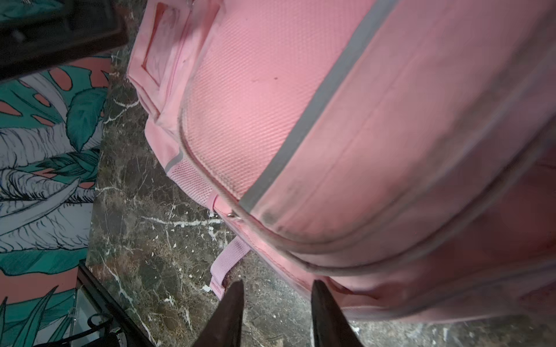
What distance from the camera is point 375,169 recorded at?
93 mm

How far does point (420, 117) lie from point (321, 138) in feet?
0.14

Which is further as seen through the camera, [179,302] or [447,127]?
[179,302]

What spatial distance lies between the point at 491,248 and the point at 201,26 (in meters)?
0.22

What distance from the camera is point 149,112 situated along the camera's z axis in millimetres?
216

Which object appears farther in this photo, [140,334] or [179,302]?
[140,334]

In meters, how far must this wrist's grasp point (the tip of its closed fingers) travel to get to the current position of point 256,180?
0.06

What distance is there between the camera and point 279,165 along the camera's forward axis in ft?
0.35

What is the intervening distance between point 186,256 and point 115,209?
271 millimetres

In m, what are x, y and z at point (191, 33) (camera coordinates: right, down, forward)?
(-0.068, -0.110, 0.157)

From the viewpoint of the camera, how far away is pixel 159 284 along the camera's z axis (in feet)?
1.07

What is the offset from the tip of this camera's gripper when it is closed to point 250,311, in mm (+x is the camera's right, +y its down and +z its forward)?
(-28, 92, 129)

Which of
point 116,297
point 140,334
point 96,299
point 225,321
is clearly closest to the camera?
point 225,321

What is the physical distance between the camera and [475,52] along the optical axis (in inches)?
3.09

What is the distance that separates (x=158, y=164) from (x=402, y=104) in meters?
0.38

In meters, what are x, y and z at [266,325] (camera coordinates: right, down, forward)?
(-0.011, 0.148, 0.212)

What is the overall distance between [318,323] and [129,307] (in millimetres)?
459

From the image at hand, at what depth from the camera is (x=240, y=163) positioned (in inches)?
4.93

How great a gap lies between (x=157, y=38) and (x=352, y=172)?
0.790ft

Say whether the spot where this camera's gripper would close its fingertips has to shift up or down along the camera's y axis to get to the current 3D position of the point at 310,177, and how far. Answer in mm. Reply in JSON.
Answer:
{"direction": "up", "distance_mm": 51}

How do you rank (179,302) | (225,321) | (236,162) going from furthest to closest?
(179,302) > (236,162) > (225,321)

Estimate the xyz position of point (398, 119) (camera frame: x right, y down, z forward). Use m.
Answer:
(0.056, -0.026, 0.089)

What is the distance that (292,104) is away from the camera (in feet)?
0.37

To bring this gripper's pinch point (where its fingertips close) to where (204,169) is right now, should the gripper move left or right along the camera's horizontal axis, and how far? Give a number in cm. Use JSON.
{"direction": "left", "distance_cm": 4.8}

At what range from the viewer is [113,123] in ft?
1.56

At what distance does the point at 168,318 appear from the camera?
0.31 m

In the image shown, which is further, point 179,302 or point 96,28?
point 179,302
